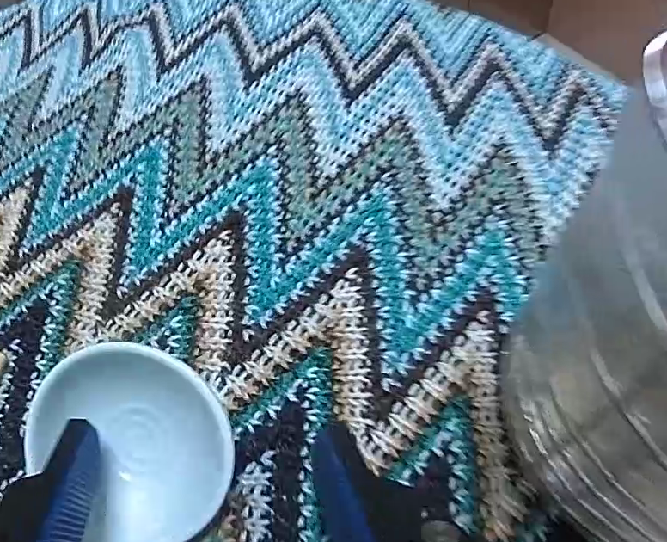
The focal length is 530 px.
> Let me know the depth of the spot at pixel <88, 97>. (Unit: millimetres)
199 mm
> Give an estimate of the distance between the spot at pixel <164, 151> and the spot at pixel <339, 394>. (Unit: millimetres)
107 mm
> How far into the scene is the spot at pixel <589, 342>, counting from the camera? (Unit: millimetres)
92 mm
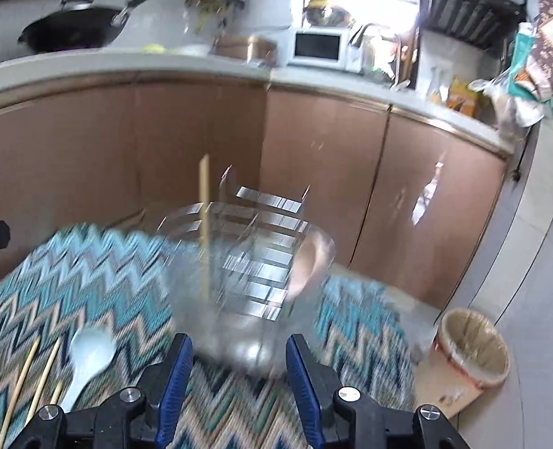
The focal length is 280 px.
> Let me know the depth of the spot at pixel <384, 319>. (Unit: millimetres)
342 mm
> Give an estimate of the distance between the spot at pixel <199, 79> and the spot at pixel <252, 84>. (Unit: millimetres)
275 mm
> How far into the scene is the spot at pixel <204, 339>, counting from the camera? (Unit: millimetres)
243 mm
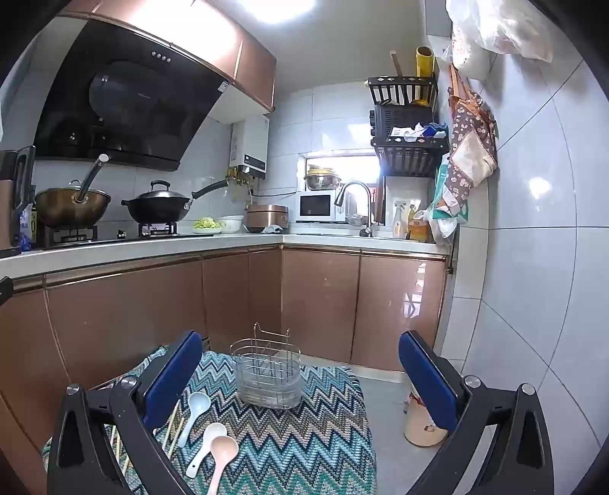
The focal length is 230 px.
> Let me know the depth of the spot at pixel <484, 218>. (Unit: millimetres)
726 mm
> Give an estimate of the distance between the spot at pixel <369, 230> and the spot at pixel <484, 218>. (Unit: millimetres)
805 mm
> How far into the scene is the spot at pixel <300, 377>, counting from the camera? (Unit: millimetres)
444 mm
